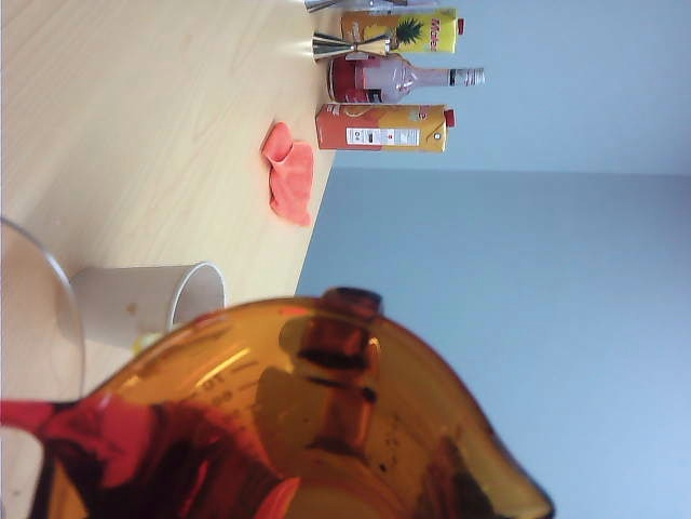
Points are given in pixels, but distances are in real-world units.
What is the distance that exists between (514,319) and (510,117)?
951mm

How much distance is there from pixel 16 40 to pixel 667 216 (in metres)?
2.43

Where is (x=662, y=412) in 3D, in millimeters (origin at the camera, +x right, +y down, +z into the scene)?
(1019, 506, 1616)

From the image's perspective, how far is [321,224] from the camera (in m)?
2.36

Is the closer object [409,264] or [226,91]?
[226,91]

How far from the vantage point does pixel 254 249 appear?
25.89 inches

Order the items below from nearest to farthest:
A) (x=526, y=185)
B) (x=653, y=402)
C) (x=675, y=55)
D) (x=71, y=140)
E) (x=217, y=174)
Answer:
(x=71, y=140), (x=217, y=174), (x=653, y=402), (x=675, y=55), (x=526, y=185)

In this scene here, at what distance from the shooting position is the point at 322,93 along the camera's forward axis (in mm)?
916

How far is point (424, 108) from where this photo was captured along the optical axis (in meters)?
0.87

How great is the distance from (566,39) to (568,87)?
0.698 ft

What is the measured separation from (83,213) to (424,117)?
0.62m

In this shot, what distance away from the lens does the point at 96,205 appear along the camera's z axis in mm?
375

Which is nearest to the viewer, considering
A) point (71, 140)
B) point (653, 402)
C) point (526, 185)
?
point (71, 140)

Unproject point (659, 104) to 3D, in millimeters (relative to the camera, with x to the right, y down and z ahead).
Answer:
(1299, -648, 2082)

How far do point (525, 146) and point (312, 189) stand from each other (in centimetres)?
177.7

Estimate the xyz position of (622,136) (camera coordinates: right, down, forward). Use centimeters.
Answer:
(121.9, -54.5, 222.4)

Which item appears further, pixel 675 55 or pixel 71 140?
pixel 675 55

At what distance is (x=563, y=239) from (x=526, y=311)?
42.6 cm

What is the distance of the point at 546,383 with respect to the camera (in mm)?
1725

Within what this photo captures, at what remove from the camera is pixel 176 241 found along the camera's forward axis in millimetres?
481

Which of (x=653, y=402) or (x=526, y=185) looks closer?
(x=653, y=402)

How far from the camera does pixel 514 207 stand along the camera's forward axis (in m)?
2.28

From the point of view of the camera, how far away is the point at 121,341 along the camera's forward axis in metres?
0.34
